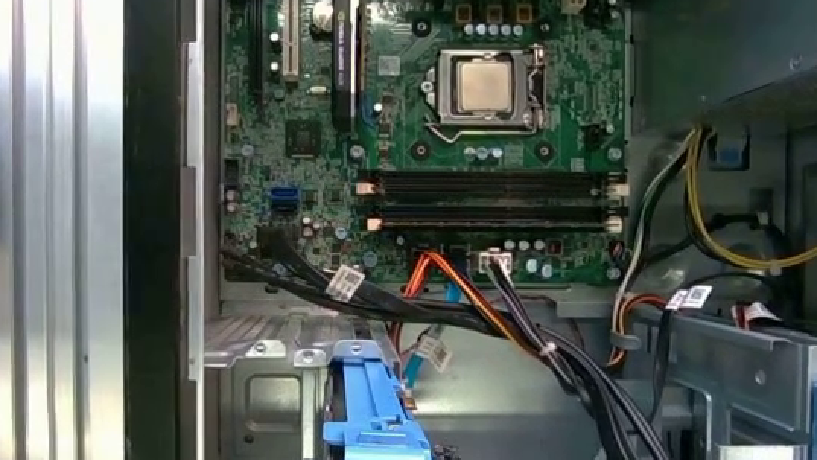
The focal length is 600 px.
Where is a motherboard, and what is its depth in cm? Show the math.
Pixel: (425, 40)
Edge pixels: (224, 80), (626, 83)
Apparent span = √((626 − 224)² + (83 − 80)²) = 402 px
True span ≈ 24.4 cm
Depth = focal length × true span ÷ apparent span = 600 × 24.4 ÷ 402 = 36.4 cm
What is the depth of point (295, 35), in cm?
35.3
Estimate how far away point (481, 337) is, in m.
0.384
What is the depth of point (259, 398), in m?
0.380
